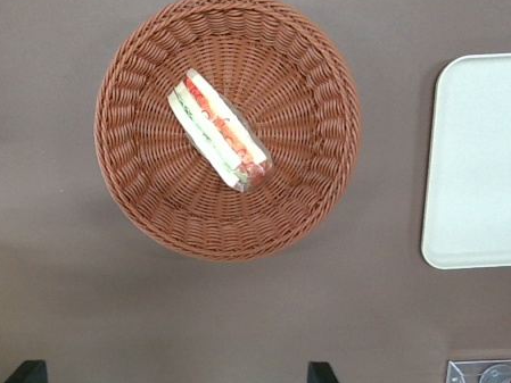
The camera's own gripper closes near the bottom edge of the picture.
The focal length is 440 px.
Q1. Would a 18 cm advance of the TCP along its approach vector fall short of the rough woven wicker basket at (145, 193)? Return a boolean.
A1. true

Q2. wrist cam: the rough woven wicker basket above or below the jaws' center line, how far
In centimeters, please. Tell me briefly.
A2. Target offset 3.0 cm up.

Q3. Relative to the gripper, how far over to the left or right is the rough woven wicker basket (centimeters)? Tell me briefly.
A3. From here, 6.9 cm to the left.

